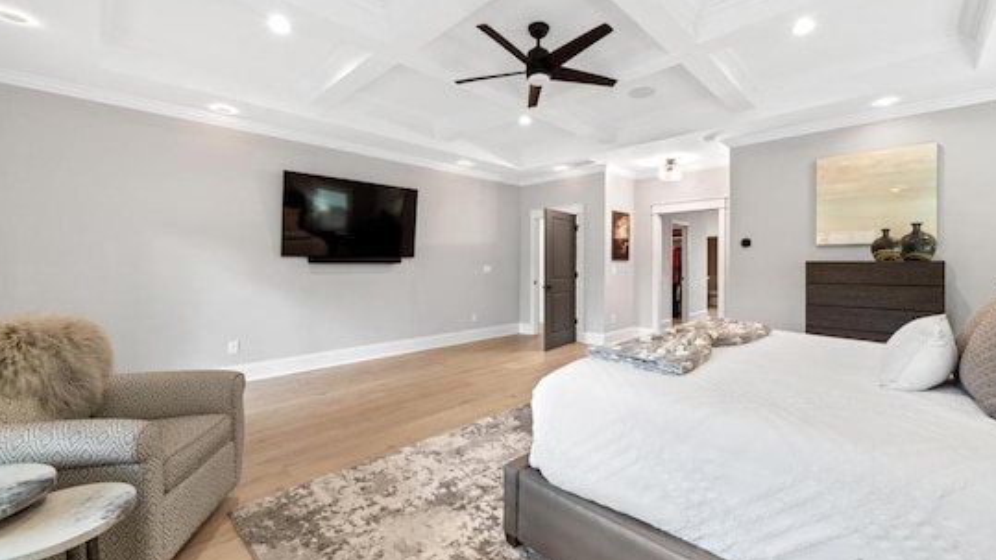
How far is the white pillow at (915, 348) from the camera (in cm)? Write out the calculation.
Opposite edges: (882, 357), (958, 357)
Actual span ≈ 26.8 cm
Apparent span = 958 - 882 = 76 px
Focal length ≈ 430 px
Distance from the camera = focal length * actual span / apparent span = 430 * 26.8 / 76 = 151.6 cm
